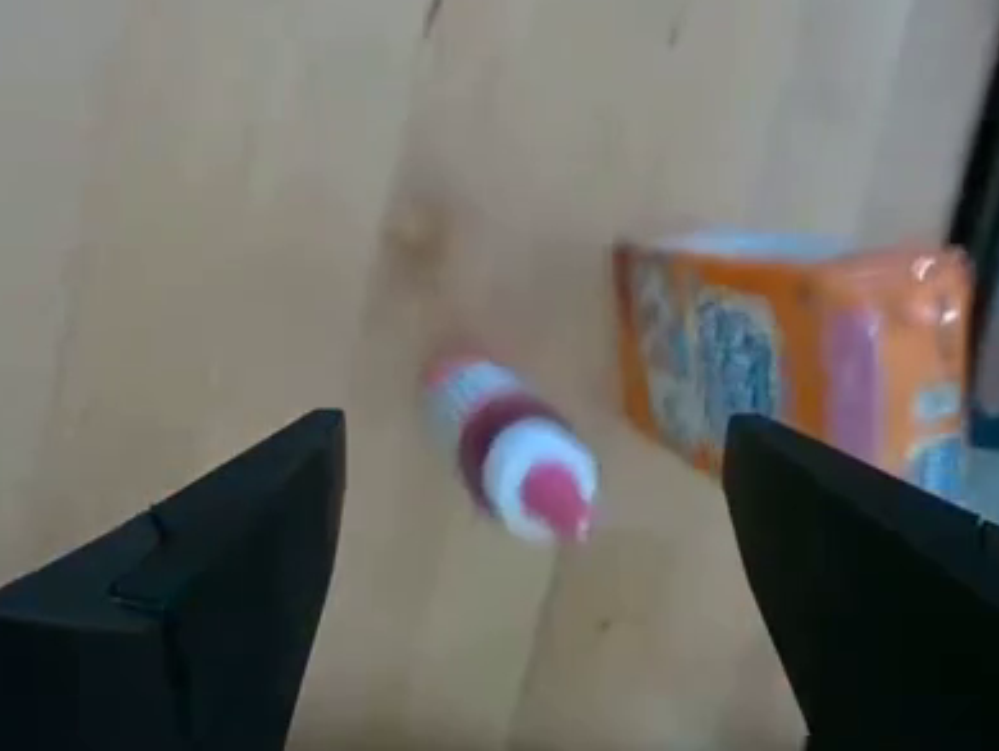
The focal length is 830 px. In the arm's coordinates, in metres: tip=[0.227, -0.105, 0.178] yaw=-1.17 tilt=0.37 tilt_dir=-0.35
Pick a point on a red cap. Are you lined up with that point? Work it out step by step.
Red cap: at (554, 501)
Spot straight below the gripper: (350, 314)
Gap right in the image ≈ 0.037 m
Gap up in the image ≈ -0.038 m
Image right, in the arm's axes = (cos(yaw), sin(yaw)) = (cos(-1.17), sin(-1.17)) = (0.390, -0.921)
Image up, in the arm's axes = (-sin(yaw), cos(yaw)) = (0.921, 0.390)
Move = gap right × image right + gap up × image up = 0.037 × (0.390, -0.921) + (-0.038) × (0.921, 0.390) = (-0.021, -0.049) m
Goal = tip + move = (0.227, -0.105) + (-0.021, -0.049) = (0.206, -0.154) m
Distance to move = √((-0.021)² + (-0.049)²) = 0.053 m
Lined up (within 0.02 m)? 0.053 ≥ 0.02, so no
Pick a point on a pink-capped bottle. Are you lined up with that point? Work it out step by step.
Pink-capped bottle: at (526, 457)
Spot straight below the gripper: (350, 314)
Gap right in the image ≈ 0.034 m
Gap up in the image ≈ -0.031 m
Image right, in the arm's axes = (cos(yaw), sin(yaw)) = (cos(-1.17), sin(-1.17)) = (0.390, -0.921)
Image up, in the arm's axes = (-sin(yaw), cos(yaw)) = (0.921, 0.390)
Move = gap right × image right + gap up × image up = 0.034 × (0.390, -0.921) + (-0.031) × (0.921, 0.390) = (-0.015, -0.043) m
Goal = tip + move = (0.227, -0.105) + (-0.015, -0.043) = (0.212, -0.148) m
Distance to move = √((-0.015)² + (-0.043)²) = 0.046 m
Lined up (within 0.02 m)? 0.046 ≥ 0.02, so no
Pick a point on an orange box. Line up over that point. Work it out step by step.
Orange box: at (803, 331)
Spot straight below the gripper: (350, 314)
Gap right in the image ≈ 0.101 m
Gap up in the image ≈ 0.003 m
Image right, in the arm's axes = (cos(yaw), sin(yaw)) = (cos(-1.17), sin(-1.17)) = (0.390, -0.921)
Image up, in the arm's axes = (-sin(yaw), cos(yaw)) = (0.921, 0.390)
Move = gap right × image right + gap up × image up = 0.101 × (0.390, -0.921) + 0.003 × (0.921, 0.390) = (0.042, -0.092) m
Goal = tip + move = (0.227, -0.105) + (0.042, -0.092) = (0.269, -0.197) m
Distance to move = √(0.042² + (-0.092)²) = 0.101 m
Lined up before the move (within 0.02 m)? 0.101 ≥ 0.02, so no
